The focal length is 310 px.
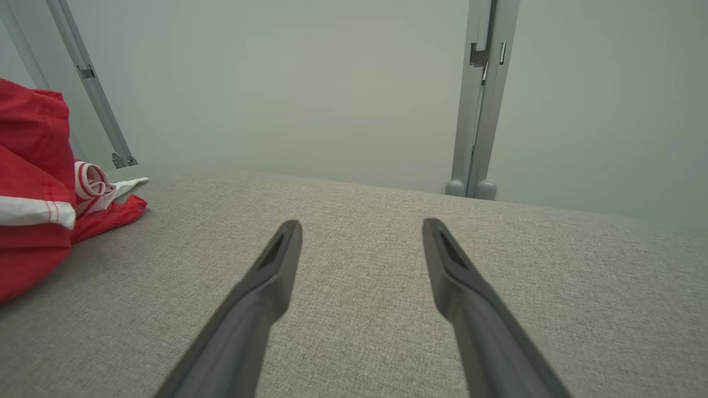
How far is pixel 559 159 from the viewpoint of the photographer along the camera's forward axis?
21.44 inches

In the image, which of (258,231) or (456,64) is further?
(456,64)

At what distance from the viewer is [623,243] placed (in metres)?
0.257

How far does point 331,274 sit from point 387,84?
1.410 feet

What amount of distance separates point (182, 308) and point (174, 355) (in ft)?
0.125

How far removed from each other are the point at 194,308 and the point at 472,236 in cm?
23.2

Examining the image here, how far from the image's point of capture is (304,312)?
205 mm

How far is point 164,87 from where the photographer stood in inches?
27.15

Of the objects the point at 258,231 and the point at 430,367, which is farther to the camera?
the point at 258,231

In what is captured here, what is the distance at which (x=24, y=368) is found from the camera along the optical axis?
0.179m

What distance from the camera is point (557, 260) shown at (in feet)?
0.789

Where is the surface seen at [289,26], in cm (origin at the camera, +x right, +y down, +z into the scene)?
(-11.7, -31.4, 55.3)

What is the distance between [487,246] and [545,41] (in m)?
0.392

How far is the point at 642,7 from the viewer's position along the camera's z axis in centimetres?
39.5

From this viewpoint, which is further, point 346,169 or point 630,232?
point 346,169

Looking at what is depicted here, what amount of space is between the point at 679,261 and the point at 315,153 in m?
0.580

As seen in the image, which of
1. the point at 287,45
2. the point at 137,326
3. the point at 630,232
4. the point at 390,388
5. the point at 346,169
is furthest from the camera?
the point at 346,169

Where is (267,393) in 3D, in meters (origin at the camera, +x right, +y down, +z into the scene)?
(-0.046, 0.105, 0.161)

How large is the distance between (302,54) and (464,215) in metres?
0.444

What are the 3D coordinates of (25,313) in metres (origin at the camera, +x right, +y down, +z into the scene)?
(-0.250, 0.088, 0.217)

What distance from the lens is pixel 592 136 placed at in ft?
1.666

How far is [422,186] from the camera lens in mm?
648

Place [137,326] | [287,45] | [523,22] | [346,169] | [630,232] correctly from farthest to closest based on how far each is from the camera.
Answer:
[346,169]
[287,45]
[523,22]
[630,232]
[137,326]
